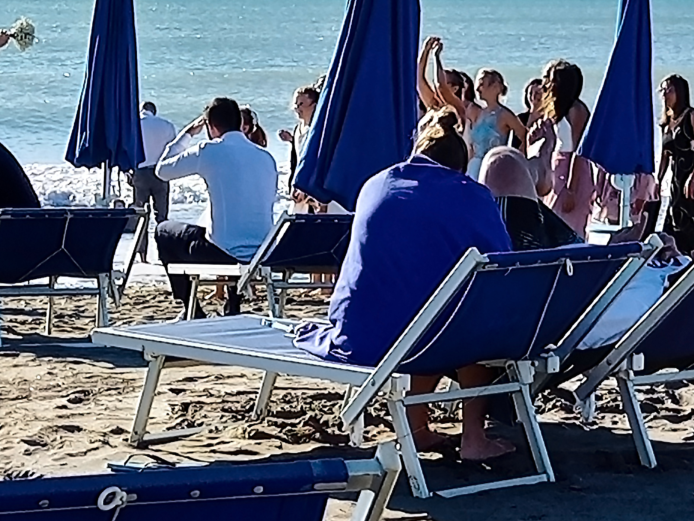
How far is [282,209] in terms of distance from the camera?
14.1 meters

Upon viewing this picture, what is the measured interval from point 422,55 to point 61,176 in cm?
1206

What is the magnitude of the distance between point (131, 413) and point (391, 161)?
55.2 inches

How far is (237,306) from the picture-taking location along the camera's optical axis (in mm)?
8705

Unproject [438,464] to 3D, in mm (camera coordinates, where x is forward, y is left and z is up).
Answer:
(5613, -296, -662)

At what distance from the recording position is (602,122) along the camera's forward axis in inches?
307

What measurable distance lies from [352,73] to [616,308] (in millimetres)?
1484

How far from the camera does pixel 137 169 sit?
431 inches

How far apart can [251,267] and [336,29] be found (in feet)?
156

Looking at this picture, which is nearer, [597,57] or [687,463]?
[687,463]

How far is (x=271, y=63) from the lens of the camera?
147ft

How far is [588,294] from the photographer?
212 inches

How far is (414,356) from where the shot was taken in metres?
5.11

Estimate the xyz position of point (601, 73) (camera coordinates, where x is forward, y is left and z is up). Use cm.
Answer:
(4411, -652, 479)

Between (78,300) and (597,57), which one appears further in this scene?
(597,57)

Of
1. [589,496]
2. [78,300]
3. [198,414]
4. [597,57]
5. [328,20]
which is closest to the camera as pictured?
[589,496]

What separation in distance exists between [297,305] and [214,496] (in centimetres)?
763

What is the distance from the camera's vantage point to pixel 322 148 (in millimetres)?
6716

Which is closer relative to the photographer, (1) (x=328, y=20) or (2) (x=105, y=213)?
(2) (x=105, y=213)

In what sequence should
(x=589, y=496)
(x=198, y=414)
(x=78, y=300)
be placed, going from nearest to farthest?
1. (x=589, y=496)
2. (x=198, y=414)
3. (x=78, y=300)

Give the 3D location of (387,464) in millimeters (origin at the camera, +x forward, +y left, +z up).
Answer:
(2569, -61, -304)

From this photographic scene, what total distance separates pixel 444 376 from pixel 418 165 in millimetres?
1100

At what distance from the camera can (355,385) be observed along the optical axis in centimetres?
528
